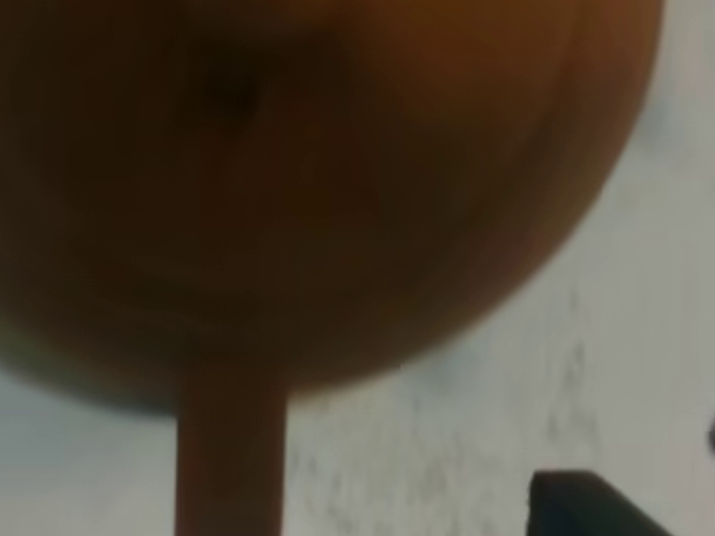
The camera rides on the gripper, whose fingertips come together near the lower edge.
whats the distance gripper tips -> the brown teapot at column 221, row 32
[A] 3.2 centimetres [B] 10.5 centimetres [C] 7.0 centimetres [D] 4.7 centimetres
[D]
